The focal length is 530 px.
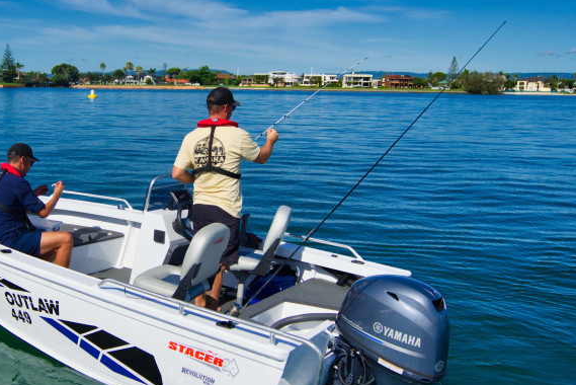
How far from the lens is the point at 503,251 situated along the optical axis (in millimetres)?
9186

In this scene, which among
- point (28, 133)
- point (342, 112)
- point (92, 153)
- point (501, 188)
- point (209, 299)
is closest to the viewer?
point (209, 299)

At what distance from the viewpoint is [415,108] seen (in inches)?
2283

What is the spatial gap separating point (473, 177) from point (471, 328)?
1049cm

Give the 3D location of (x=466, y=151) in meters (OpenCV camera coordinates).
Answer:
(6.63, -1.51, 22.33)

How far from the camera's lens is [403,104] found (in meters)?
67.3

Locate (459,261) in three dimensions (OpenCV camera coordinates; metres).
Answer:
(2.49, 1.06, 8.55)

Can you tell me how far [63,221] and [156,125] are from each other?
2376cm

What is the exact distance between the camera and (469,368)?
5.50m

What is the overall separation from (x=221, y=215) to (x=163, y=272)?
678 mm

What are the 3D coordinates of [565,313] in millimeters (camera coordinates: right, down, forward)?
(3211, 1464, 6978)

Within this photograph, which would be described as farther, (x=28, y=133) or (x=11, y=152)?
(x=28, y=133)

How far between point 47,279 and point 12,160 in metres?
1.28

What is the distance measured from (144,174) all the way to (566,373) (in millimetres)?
11013

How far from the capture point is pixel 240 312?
14.5 feet

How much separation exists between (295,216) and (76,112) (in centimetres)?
3233

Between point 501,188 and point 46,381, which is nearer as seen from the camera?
point 46,381

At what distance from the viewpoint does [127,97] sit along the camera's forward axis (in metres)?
71.5

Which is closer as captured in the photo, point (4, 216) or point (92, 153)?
point (4, 216)

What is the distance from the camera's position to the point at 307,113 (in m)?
41.7

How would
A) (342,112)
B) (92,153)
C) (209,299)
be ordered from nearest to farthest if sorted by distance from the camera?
(209,299) < (92,153) < (342,112)

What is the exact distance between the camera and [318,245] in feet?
30.0

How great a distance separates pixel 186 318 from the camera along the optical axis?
362 centimetres
